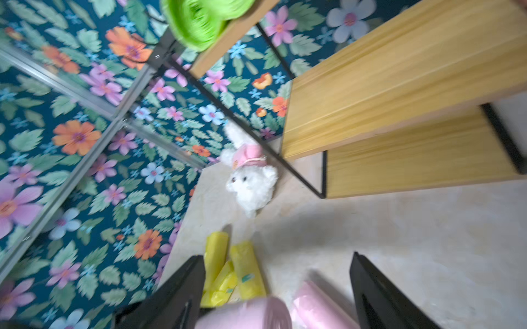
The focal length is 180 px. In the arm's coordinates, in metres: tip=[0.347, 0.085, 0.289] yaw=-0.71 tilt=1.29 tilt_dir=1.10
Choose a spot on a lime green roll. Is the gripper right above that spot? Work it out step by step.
Lime green roll: pixel (196, 26)
Going straight down, the gripper lands at: (403, 314)
Offset right in the image ≈ -0.027 m
Offset up in the image ≈ 0.181 m
Image right, in the arm's axes = (cos(yaw), sin(yaw)) = (cos(-0.71), sin(-0.71)) = (0.758, -0.652)
Image up, in the arm's axes = (-sin(yaw), cos(yaw)) = (0.652, 0.758)
Move = offset right · image right + offset up · image up = -0.027 · (0.758, -0.652) + 0.181 · (0.652, 0.758) = (0.098, 0.155) m
Target = tip + move = (0.347, 0.085) + (0.098, 0.155) = (0.445, 0.240) m
Length of the move = √(0.098² + 0.155²) = 0.183 m
Lined up (within 0.02 m)? 0.183 ≥ 0.02, so no
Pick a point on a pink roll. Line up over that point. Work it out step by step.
Pink roll: pixel (260, 313)
Going straight down, the gripper lands at: (403, 314)
Offset right in the image ≈ -0.092 m
Offset up in the image ≈ -0.008 m
Image right, in the arm's axes = (cos(yaw), sin(yaw)) = (cos(-0.71), sin(-0.71)) = (0.758, -0.652)
Image up, in the arm's axes = (-sin(yaw), cos(yaw)) = (0.652, 0.758)
Move = offset right · image right + offset up · image up = -0.092 · (0.758, -0.652) + (-0.008) · (0.652, 0.758) = (-0.075, 0.054) m
Target = tip + move = (0.347, 0.085) + (-0.075, 0.054) = (0.272, 0.139) m
Length of the move = √((-0.075)² + 0.054²) = 0.092 m
Lined up before moving (within 0.02 m)? 0.092 ≥ 0.02, so no
